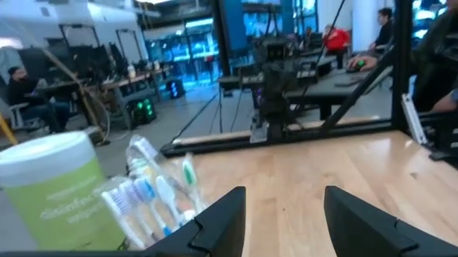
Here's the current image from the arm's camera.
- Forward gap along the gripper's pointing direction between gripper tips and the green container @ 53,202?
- Approximately 18.3cm.
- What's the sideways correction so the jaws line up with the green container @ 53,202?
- Left: 26.6cm.
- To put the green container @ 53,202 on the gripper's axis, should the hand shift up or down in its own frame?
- Down.
